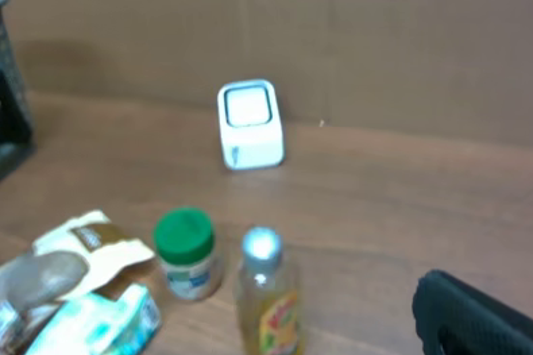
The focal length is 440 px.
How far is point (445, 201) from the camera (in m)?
0.558
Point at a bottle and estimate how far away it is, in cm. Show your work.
Position in the image: (269, 280)
Edges: (237, 303), (300, 298)
Span in the image = sqrt((300 - 237)^2 + (303 - 298)^2) = 63 px
Physical span ≈ 5.4 cm
Depth = focal length * physical span / span in the image = 440 * 5.4 / 63 = 37.7 cm
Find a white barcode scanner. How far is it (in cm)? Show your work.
Position in the image: (251, 124)
Edges: (245, 82), (255, 167)
Span in the image = sqrt((255 - 245)^2 + (167 - 82)^2) = 86 px
Physical span ≈ 14.0 cm
Depth = focal length * physical span / span in the image = 440 * 14.0 / 86 = 71.6 cm
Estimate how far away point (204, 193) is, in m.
0.648
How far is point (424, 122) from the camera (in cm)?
66.6
